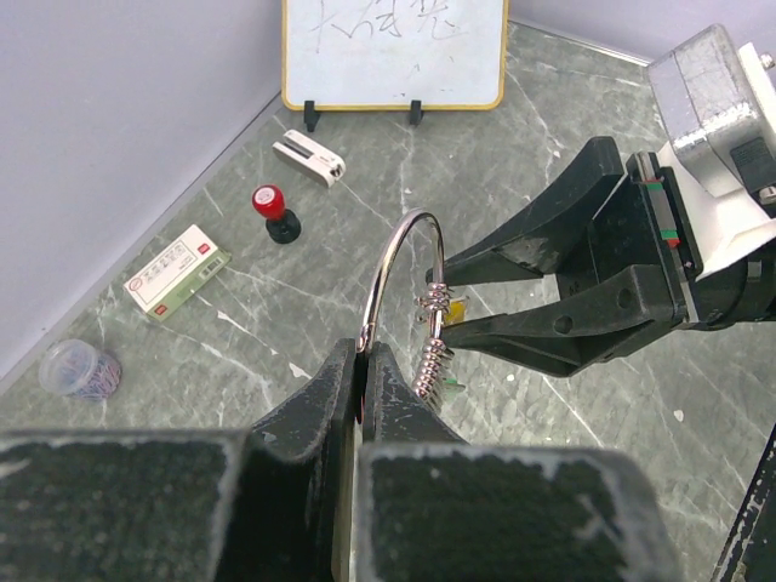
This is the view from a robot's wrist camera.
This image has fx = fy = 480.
On which side should I place a label so it stays clear of the green-and-white box at <192, 260>, right or left? Right
To find the green-and-white box at <192, 260> in a copy of this photo flipped top-to-bottom, should you look on the left or right? Left
